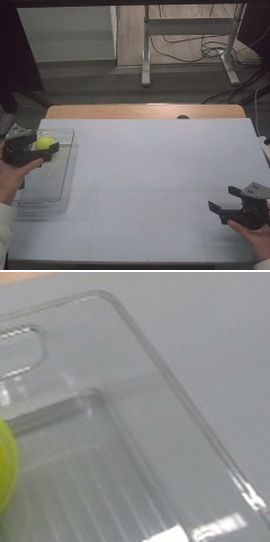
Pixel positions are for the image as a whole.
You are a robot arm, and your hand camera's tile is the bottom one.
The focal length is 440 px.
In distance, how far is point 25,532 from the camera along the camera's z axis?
215 millimetres

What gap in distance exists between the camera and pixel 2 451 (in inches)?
7.47

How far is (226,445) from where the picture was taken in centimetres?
25.9

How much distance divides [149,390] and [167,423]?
2.7cm

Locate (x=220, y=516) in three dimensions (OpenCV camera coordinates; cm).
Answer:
(4.4, 5.7, 23.1)

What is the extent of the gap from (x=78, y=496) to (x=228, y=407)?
0.109m

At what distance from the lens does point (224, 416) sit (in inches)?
10.69

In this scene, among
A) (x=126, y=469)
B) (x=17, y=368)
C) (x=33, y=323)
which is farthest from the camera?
(x=17, y=368)

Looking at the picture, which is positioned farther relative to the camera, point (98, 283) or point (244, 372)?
point (98, 283)

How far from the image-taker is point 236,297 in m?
0.342

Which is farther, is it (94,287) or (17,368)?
(94,287)

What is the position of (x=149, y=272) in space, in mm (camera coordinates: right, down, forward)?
(11, -107, 351)

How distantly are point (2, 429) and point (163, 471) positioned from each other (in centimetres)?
9.2

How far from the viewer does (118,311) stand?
21.4 cm

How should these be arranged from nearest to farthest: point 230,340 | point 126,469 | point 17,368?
point 126,469 → point 17,368 → point 230,340

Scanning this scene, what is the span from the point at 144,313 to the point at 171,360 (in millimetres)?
48

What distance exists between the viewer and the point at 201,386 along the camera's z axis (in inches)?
11.18

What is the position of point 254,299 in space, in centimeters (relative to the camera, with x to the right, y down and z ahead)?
(9.1, -8.3, 34.3)

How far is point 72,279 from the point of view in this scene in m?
0.339

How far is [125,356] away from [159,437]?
0.066 metres

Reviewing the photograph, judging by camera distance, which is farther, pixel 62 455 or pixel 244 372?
pixel 244 372

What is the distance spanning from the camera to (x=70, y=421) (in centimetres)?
25.8

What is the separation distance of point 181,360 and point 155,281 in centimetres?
8.5
